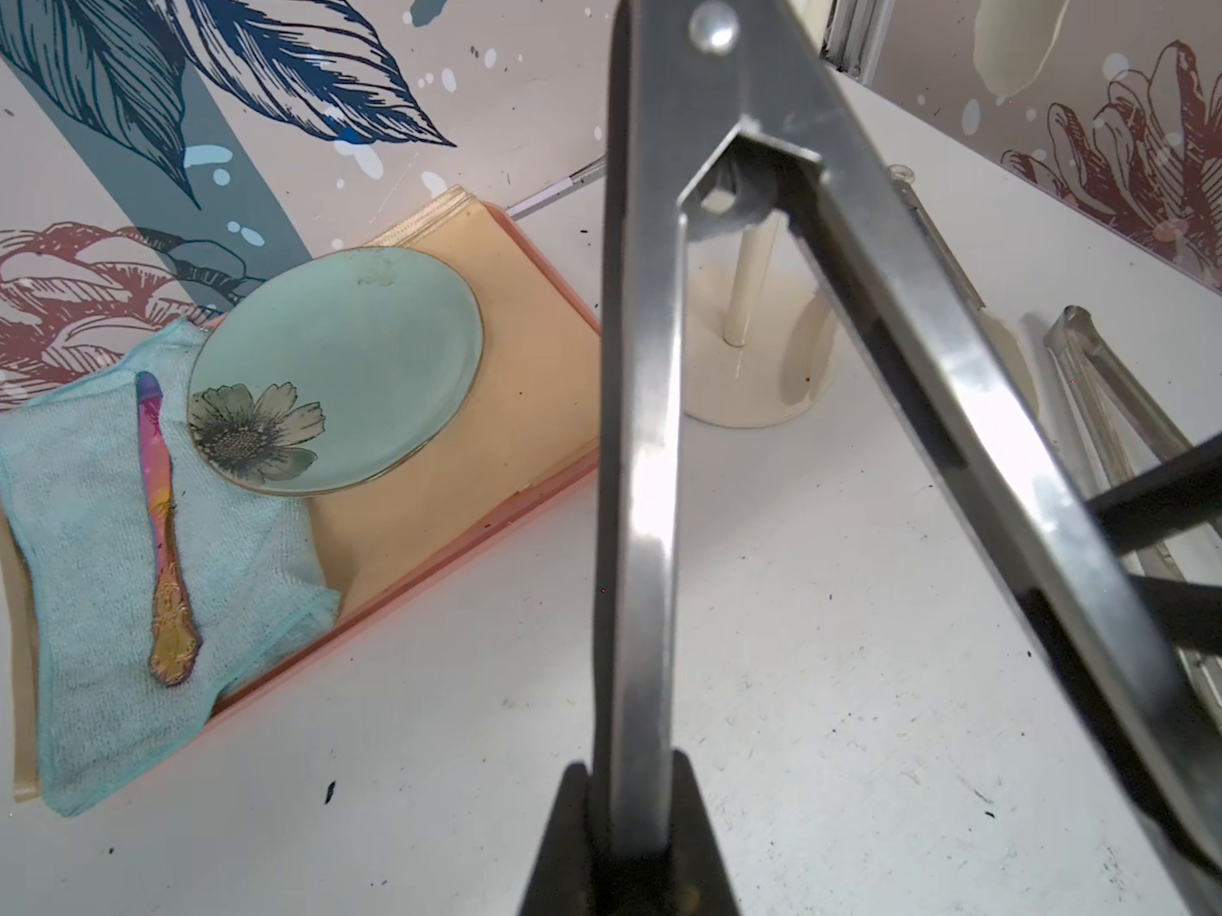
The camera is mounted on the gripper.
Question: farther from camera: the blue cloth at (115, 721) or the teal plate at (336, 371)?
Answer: The more distant is the teal plate.

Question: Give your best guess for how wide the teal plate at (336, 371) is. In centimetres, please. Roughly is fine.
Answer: 20cm or so.

